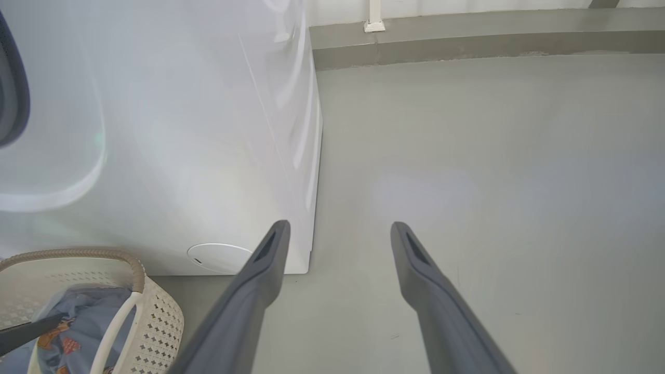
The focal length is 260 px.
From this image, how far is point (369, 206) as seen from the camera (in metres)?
0.47

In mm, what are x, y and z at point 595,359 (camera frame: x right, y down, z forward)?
(315, 208, 286)

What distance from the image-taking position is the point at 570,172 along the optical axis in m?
0.47

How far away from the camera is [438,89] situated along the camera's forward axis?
2.289ft

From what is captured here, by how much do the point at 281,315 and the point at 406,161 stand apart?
36.8cm

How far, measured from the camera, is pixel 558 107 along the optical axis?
597 millimetres

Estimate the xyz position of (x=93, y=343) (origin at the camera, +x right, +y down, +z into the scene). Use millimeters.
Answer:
(-302, 198, 304)

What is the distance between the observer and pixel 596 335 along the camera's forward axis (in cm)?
30.1

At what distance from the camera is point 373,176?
1.692ft

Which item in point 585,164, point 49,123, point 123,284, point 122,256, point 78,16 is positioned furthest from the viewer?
point 585,164

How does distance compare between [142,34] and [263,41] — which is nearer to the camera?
[142,34]

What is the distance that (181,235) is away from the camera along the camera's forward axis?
297 mm

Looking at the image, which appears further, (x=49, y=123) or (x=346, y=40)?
(x=346, y=40)

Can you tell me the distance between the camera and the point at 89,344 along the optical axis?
11.94 inches

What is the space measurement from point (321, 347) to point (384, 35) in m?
0.85

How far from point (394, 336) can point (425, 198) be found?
0.24 m

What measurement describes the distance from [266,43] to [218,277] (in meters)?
0.35

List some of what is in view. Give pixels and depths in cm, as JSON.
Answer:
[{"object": "basket", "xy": [156, 322], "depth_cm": 29.6}, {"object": "wall skirting", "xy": [467, 43], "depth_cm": 77.1}]
